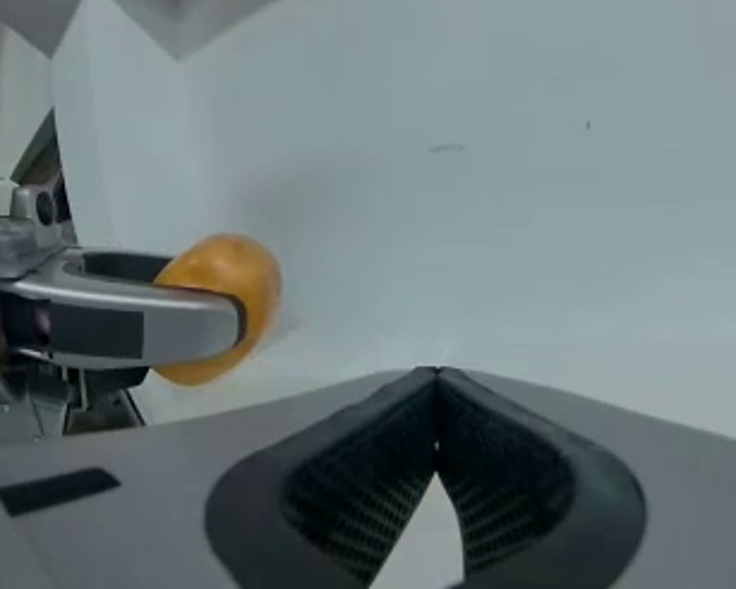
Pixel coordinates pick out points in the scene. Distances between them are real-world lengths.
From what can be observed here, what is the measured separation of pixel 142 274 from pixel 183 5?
0.727 meters

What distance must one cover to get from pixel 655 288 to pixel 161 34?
0.981 m

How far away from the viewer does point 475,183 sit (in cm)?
41.0

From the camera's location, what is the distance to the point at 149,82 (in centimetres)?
62.2

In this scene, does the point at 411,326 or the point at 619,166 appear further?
the point at 411,326

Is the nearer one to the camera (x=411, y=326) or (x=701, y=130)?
(x=701, y=130)

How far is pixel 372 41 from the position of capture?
0.402m

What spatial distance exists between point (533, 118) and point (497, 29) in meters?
0.114

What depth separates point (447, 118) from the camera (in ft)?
1.296

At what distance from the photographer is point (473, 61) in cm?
34.5

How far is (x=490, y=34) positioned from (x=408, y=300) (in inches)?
14.98

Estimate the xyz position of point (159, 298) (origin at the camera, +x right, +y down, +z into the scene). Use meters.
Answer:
(-0.079, 0.004, 0.137)

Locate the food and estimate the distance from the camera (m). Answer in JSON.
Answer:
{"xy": [236, 259], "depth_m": 0.165}

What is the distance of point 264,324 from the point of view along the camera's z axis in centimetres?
17.3

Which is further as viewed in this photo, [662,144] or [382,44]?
[382,44]

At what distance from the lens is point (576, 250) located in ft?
1.237

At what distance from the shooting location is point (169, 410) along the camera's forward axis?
0.838 meters

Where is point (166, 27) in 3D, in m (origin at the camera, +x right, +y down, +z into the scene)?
(-0.464, -0.522, 0.611)
